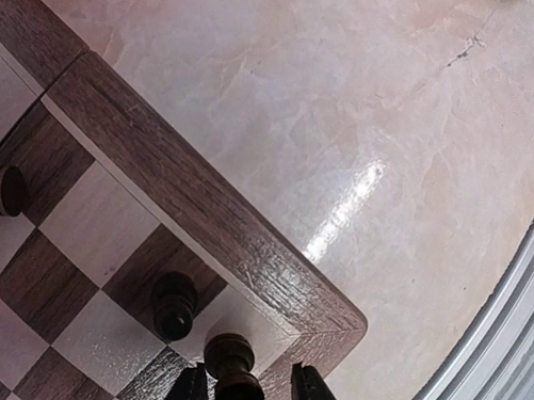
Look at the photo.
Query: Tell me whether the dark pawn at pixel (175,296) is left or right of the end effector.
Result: left
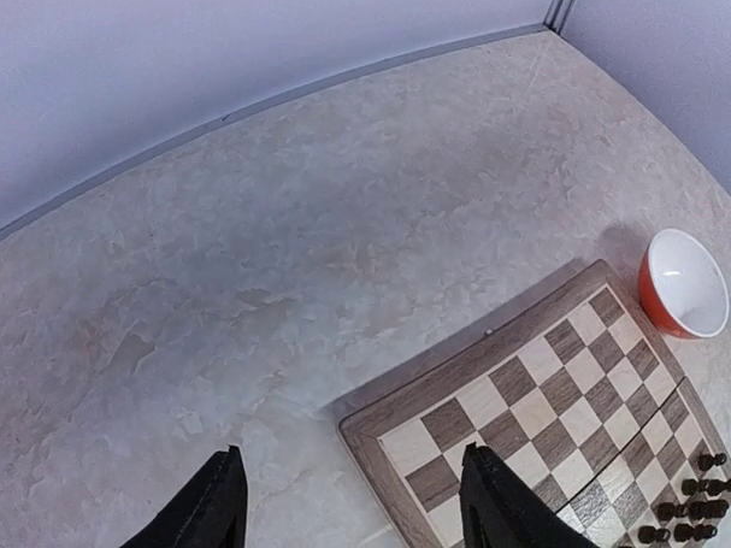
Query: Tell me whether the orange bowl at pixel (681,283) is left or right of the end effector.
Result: right
